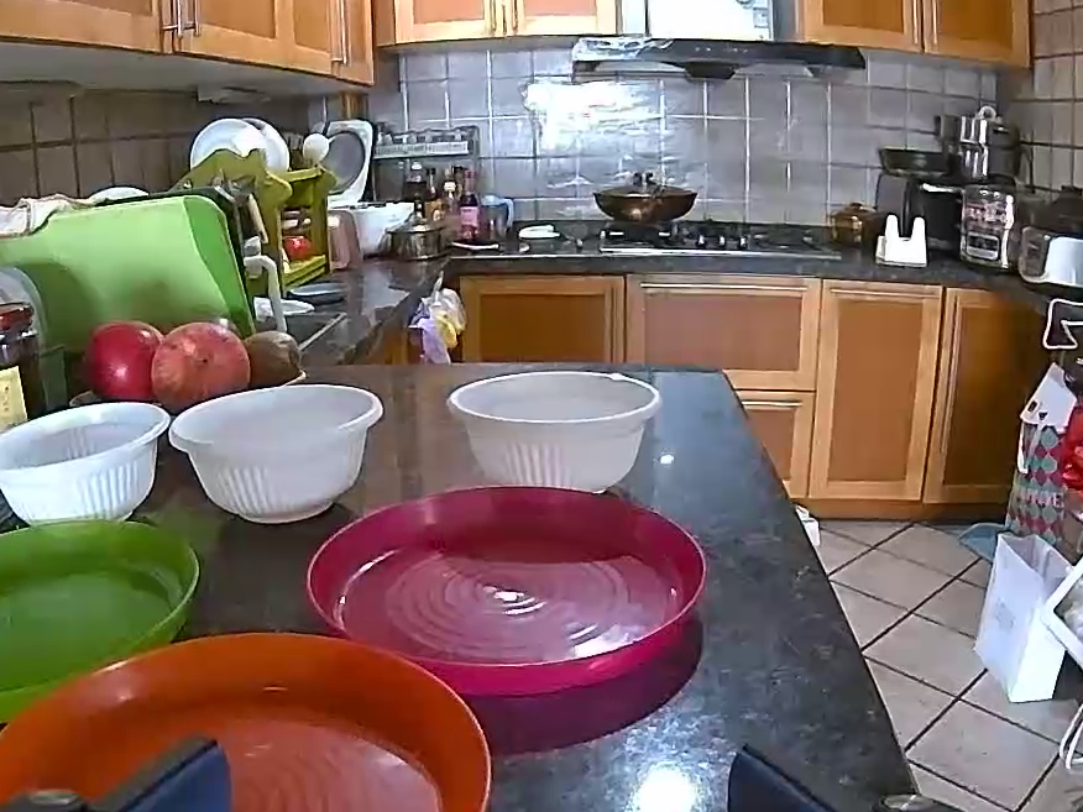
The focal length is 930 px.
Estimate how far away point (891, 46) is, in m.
2.451
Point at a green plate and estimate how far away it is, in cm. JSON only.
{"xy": [0, 622], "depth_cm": 42.8}
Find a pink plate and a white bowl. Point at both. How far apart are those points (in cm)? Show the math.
Pink plate: at (508, 588), depth ≈ 44.6 cm
White bowl: at (275, 455), depth ≈ 48.7 cm
Gap in the image plane ≈ 14.2 cm
Depth gap = 48.7 - 44.6 = 4.1 cm
Distance = √(gap in the image plane² + depth gap²) = √(14.2² + 4.1²) = 14.8 cm
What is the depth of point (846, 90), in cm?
280.2
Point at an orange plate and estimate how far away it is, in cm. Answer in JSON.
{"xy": [356, 761], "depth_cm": 32.4}
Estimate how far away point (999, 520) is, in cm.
278.8
